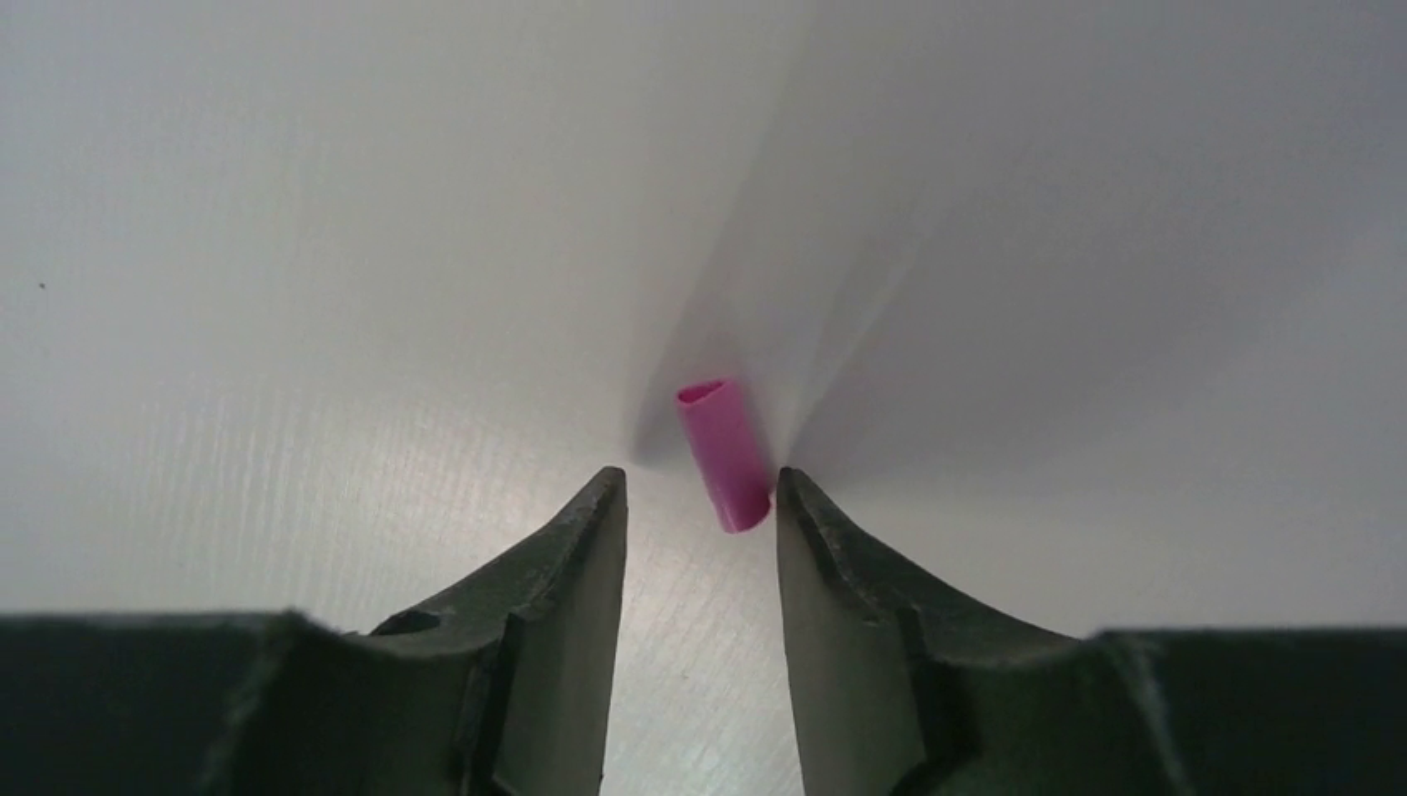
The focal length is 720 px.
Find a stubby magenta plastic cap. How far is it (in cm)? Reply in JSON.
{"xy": [710, 402], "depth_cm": 14.5}
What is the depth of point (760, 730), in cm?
18.1
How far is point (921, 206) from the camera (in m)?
0.128
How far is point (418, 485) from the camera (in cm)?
17.3
